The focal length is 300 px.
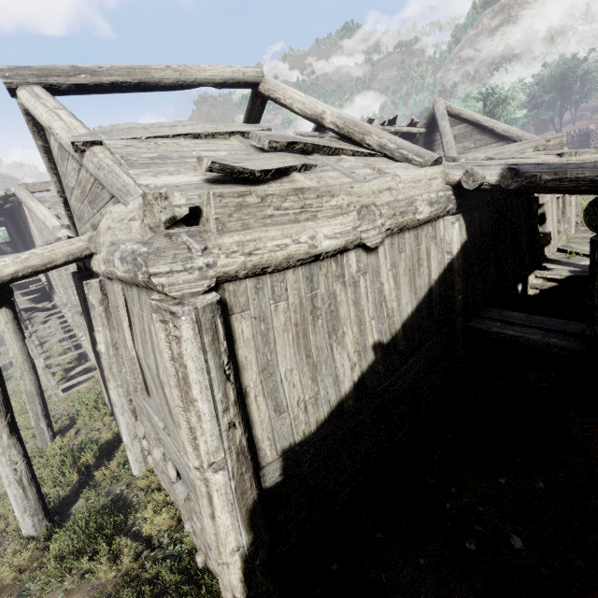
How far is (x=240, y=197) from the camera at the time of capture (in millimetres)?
2869

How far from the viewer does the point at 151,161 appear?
3328 millimetres

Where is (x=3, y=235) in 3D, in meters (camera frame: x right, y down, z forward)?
(-32.98, -7.03, 33.34)

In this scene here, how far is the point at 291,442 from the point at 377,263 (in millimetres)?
2594

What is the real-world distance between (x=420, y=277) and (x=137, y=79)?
21.8ft

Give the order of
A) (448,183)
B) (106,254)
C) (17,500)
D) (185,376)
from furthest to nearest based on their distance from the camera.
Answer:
(17,500)
(448,183)
(106,254)
(185,376)

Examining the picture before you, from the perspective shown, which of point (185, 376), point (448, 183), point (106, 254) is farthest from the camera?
point (448, 183)

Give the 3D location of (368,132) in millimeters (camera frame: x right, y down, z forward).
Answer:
(1323, -3170, 5684)

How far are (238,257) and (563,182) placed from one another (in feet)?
15.1

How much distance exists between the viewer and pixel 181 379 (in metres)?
2.49

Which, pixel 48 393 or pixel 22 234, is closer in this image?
pixel 48 393

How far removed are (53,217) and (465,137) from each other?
17.7 meters

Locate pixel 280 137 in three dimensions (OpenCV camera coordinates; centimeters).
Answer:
(-26, -227, 421)

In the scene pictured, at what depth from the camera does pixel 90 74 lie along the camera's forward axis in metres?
5.50

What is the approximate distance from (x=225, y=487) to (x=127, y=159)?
3451 millimetres

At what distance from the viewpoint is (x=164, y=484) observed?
573 cm

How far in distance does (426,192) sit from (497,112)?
32235 millimetres

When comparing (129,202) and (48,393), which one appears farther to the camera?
(48,393)

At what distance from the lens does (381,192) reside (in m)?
4.20

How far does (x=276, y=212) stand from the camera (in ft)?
10.2

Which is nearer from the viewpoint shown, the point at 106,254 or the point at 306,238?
the point at 306,238

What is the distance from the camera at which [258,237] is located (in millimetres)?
2947

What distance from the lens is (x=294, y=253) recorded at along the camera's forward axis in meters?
3.16
